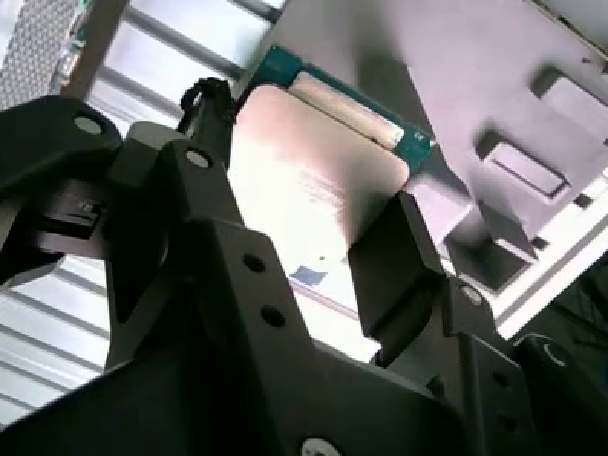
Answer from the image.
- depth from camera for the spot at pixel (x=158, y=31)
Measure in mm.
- About 335 mm from the camera.
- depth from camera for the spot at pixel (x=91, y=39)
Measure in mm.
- About 317 mm from the camera.
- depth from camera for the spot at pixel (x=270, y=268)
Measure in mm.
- About 89 mm from the camera.
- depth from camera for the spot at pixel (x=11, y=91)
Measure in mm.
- About 226 mm from the camera.
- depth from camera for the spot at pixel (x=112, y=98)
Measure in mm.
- About 357 mm from the camera.
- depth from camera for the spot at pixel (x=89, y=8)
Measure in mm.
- About 300 mm from the camera.
